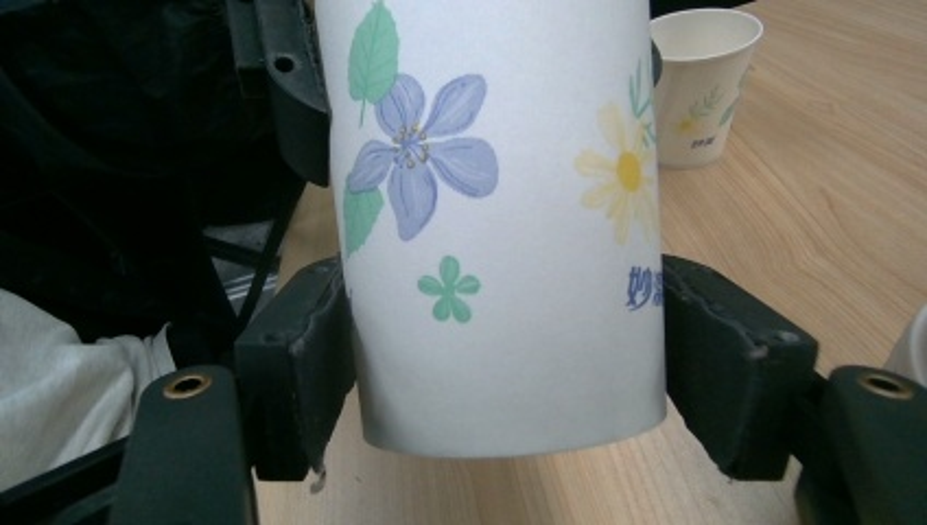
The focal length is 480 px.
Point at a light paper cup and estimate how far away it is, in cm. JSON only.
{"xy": [493, 156], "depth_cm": 6.7}
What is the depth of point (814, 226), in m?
0.26
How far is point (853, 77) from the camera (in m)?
0.35
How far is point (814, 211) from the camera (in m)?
0.27
